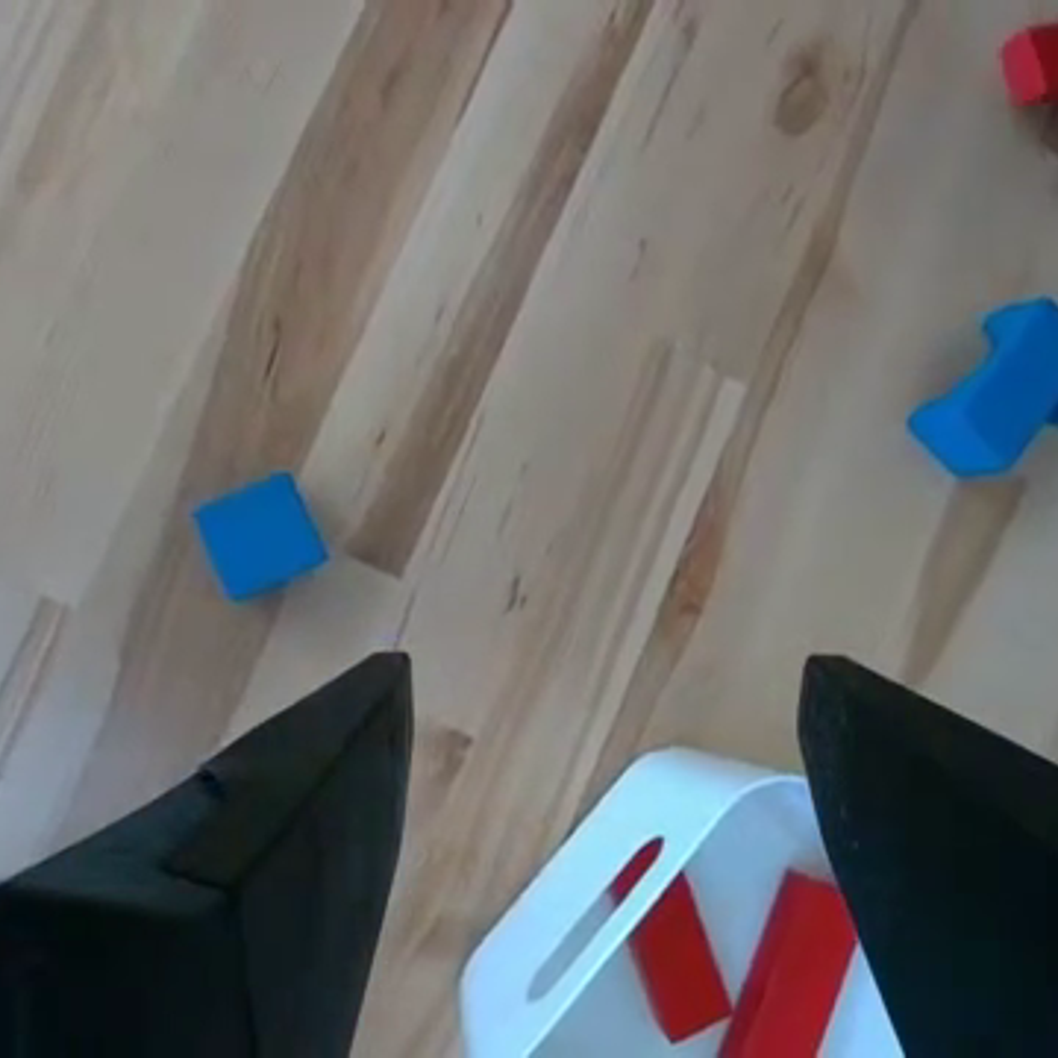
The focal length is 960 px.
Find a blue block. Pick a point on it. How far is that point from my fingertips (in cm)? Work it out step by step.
Where the fingertips would meet: at (623, 705), depth ≈ 11.0 cm
Blue block: at (257, 530), depth ≈ 28.7 cm
Forward = object depth - fingertip depth = 28.7 - 11.0 = 17.7 cm
Right of the fingertips ≈ -9.4 cm
Down from the fingertips ≈ -2.1 cm
Straight-line distance = √(forward² + right² + down²) = √(17.7² + (-9.4)² + (-2.1)²) = 20.2 cm
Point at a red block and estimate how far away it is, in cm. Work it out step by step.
Pixel: (806, 950)
Edges: (752, 961), (838, 992)
Span in pixels = √((838 - 752)² + (992 - 961)²) = 91 px
Physical span ≈ 3.3 cm
Distance from the camera = focal length · physical span / span in pixels = 960 · 3.3 / 91 = 34.8 cm
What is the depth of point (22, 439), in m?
0.29
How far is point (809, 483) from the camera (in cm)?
35.8
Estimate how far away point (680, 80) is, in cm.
34.4
